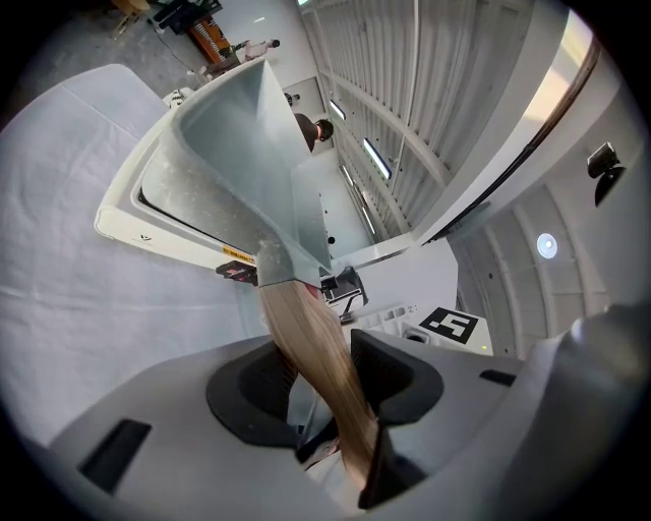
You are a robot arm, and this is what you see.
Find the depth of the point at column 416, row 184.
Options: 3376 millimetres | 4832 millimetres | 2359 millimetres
2359 millimetres
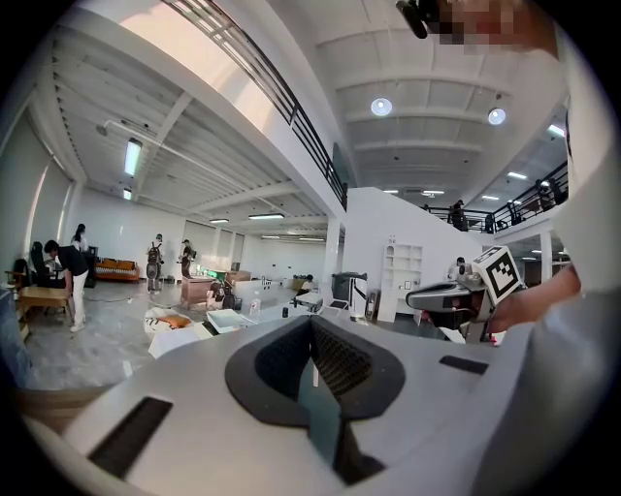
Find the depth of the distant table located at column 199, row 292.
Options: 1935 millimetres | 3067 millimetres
3067 millimetres
